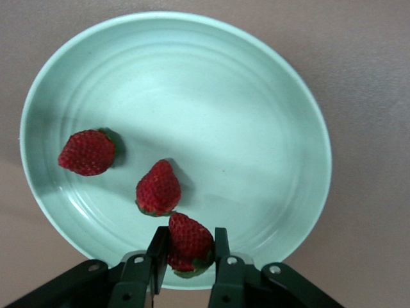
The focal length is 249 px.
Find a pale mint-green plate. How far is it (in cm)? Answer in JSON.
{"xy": [256, 115], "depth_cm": 15.9}
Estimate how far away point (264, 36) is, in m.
0.145
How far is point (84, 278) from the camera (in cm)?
10.2
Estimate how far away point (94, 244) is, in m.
0.200
